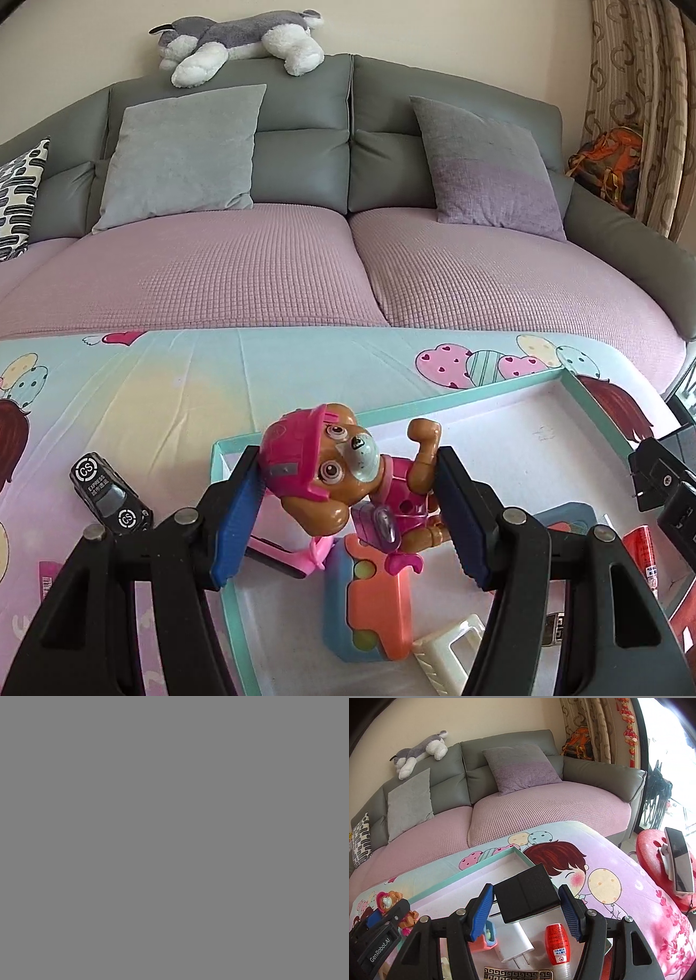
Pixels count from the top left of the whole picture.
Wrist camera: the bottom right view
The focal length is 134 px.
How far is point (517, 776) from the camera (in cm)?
66.0
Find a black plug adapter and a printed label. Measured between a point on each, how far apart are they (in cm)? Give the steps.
Black plug adapter: at (527, 893), depth: about 10.4 cm
Printed label: at (557, 943), depth: about 12.2 cm
Gap across the image: about 7.8 cm
Depth gap = 12.2 - 10.4 = 1.8 cm
Distance = sqrt(gap across the image^2 + depth gap^2) = sqrt(7.8^2 + 1.8^2) = 8.0 cm
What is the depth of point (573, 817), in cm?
43.5
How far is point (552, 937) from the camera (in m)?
0.129
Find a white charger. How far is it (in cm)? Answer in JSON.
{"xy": [513, 943], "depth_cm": 12.2}
